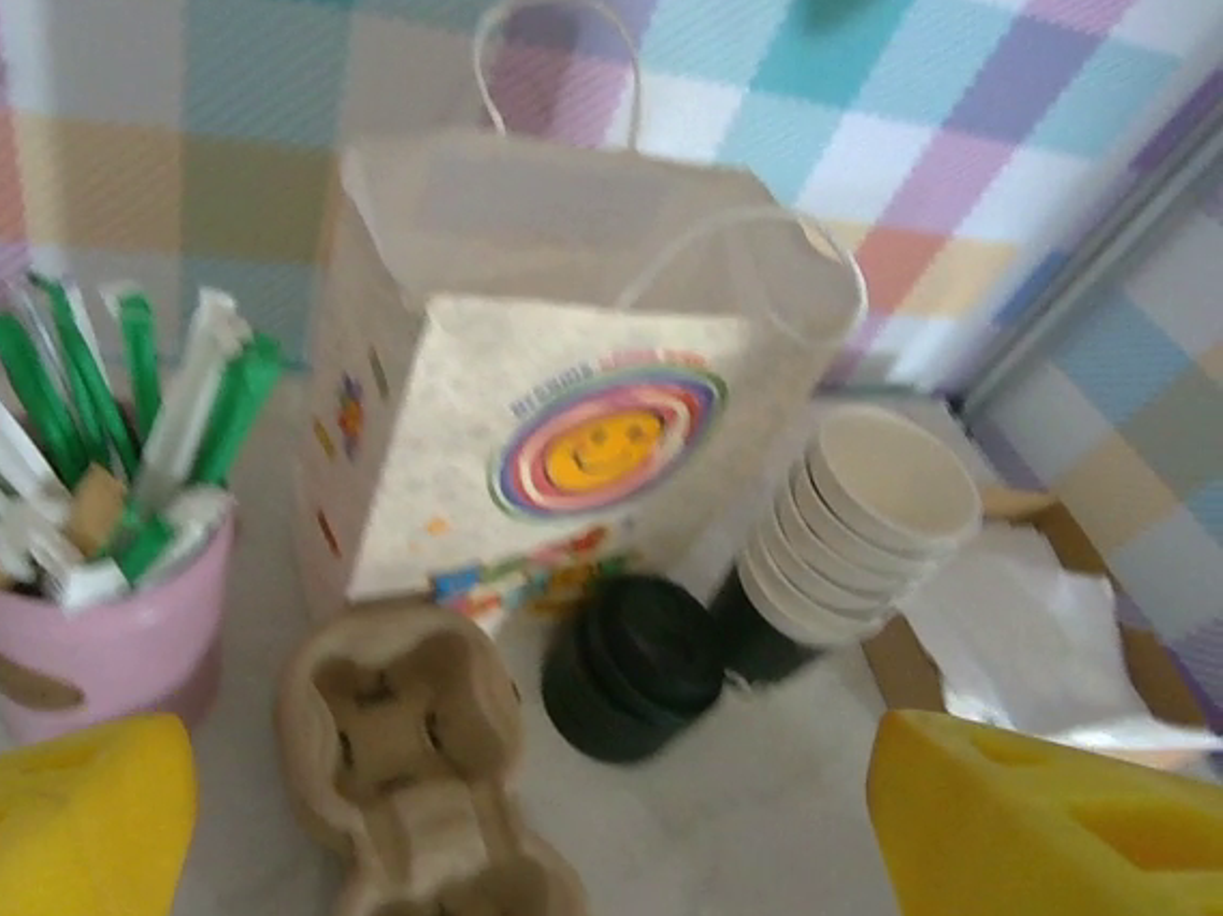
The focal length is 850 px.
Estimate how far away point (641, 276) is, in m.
0.456
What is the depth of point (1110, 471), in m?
0.778
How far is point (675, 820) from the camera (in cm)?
47.5
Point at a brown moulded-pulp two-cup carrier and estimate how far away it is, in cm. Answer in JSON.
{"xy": [398, 704], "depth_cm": 43.0}
